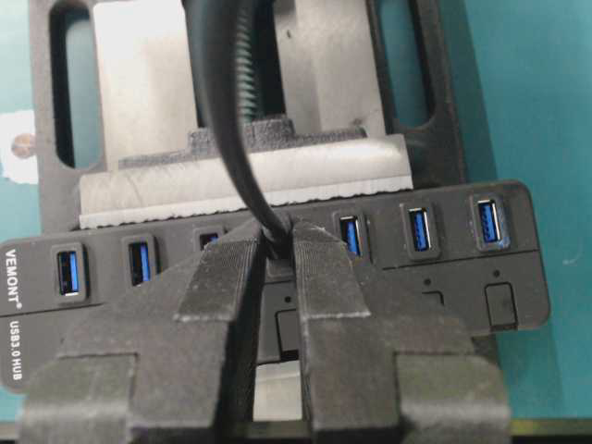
[request] What is the true 3D distance from point (536, 387) to point (104, 210)? (Unit: cm) Just the number.
[reply] 17.4
[request] Can you see whether point (257, 173) or point (499, 41) is farther from the camera?
[reply] point (499, 41)
[request] What distance is point (536, 387) from the camera at? (Unit: cm) Just the number.
[reply] 23.4
[request] What's the depth of point (178, 80) in this frame? (Unit: cm) Just the number.
[reply] 21.8
[request] Find the depth of point (265, 193). (Unit: cm) Just the number.
[reply] 18.6
[request] Farther one, point (104, 210) or point (295, 114)?
[reply] point (295, 114)
[request] How far is point (257, 173) from point (265, 193)? (Unit: cm) Just the number.
[reply] 0.7
[request] How far does point (178, 80) sit from point (499, 41)? (Unit: cm) Just the number.
[reply] 13.5
